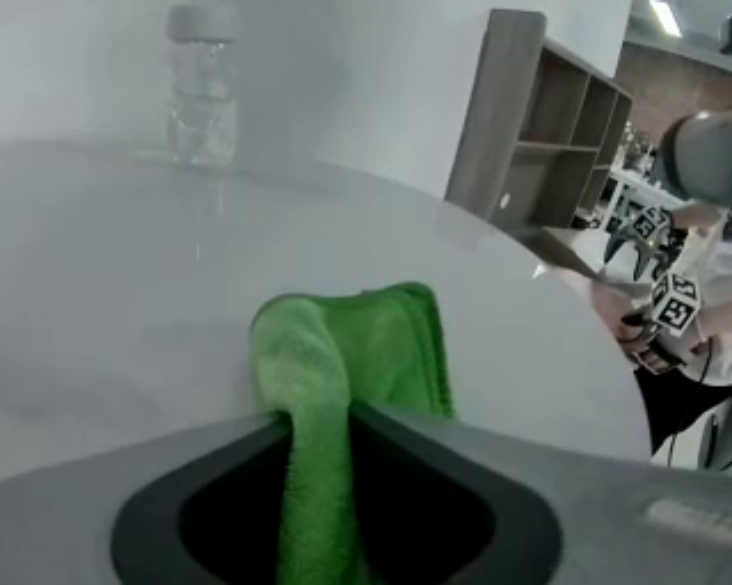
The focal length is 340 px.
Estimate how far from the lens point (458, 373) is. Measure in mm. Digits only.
164
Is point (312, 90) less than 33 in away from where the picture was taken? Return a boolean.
True
